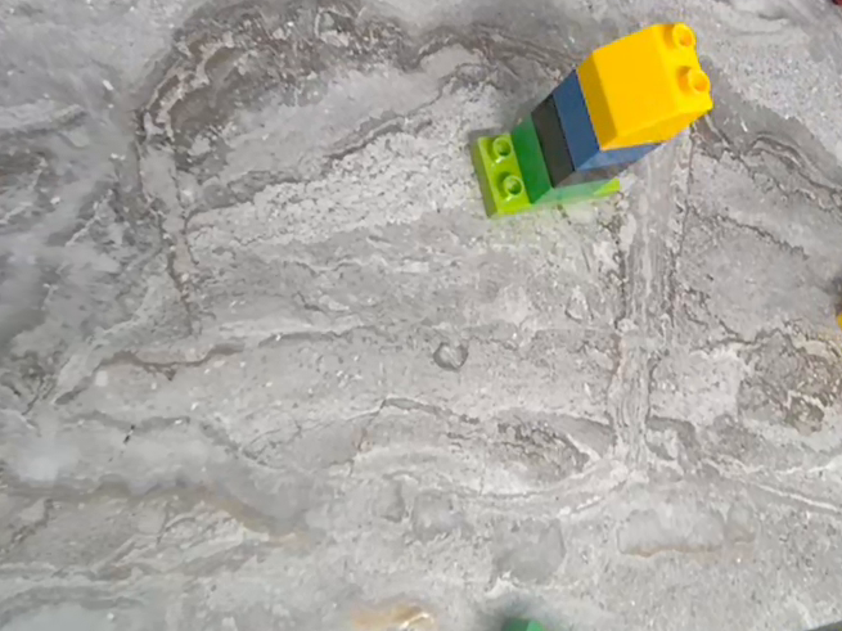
<question>Tell me the distance from the viewpoint to the yellow brick seen at column 645, row 82. I need it in m.</question>
<answer>0.303 m</answer>
<question>Hey, how wide's the yellow brick seen at column 645, row 82, in m?</question>
<answer>0.040 m</answer>
